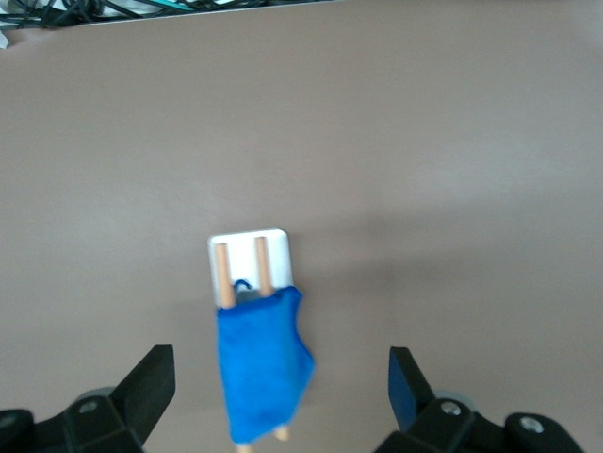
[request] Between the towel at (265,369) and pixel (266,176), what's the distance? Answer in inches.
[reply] 10.1 in.
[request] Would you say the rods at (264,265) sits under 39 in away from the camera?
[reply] Yes.
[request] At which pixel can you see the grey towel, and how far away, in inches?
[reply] Can't see any grey towel.
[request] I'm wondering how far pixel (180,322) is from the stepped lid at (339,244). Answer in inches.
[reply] No stepped lid in view.
